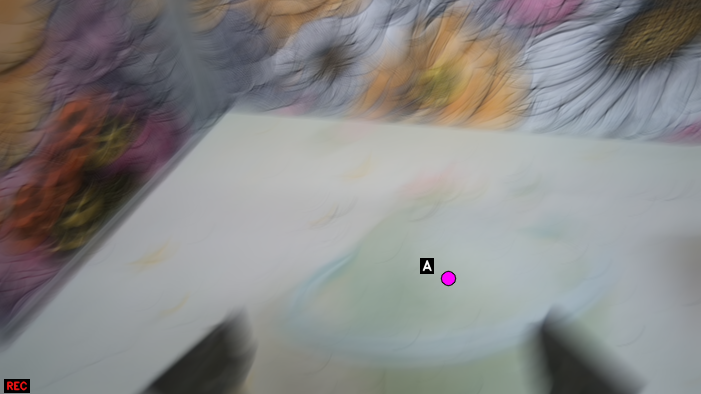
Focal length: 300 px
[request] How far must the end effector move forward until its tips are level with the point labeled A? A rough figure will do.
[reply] The forward offset of the point labeled A from the gripper's fingertips along the gripper's axis is 114 millimetres.
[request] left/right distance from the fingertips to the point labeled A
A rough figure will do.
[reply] The left-right offset of the point labeled A with respect to the end effector is 49 millimetres right.
